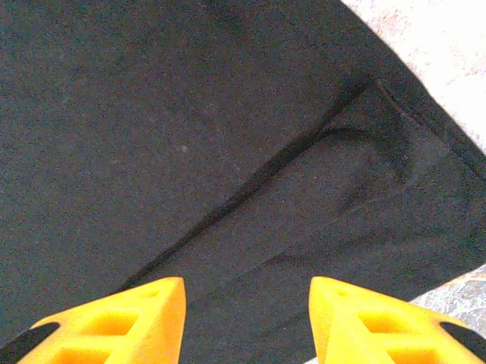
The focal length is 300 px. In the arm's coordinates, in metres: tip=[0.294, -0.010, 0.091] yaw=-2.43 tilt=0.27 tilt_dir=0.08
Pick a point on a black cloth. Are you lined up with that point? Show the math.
Black cloth: pixel (147, 111)
Where the gripper would land: (276, 202)
Error right in the picture ≈ -0.072 m
Error up in the picture ≈ 0.049 m
Picture right, in the arm's axes = (cos(yaw), sin(yaw)) = (cos(-2.43), sin(-2.43)) = (-0.757, -0.653)
Picture up, in the arm's axes = (-sin(yaw), cos(yaw)) = (0.653, -0.757)
Move = error right · picture right + error up · picture up = -0.072 · (-0.757, -0.653) + 0.049 · (0.653, -0.757) = (0.087, 0.010) m
New position = tip + move = (0.294, -0.010) + (0.087, 0.010) = (0.381, 0.000) m
Distance to move = √(0.087² + 0.010²) = 0.088 m
Lined up (within 0.02 m)? 0.088 ≥ 0.02, so no
